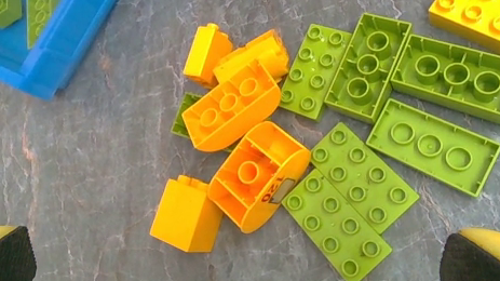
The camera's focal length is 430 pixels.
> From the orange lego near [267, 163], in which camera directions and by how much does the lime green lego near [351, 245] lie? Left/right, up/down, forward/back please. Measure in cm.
4.7 centimeters right; 4.5 centimeters down; 1.4 centimeters back
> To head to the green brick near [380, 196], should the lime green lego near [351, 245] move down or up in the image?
up
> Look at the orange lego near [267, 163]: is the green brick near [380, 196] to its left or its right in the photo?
right
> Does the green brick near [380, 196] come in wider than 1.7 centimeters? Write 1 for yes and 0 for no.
1
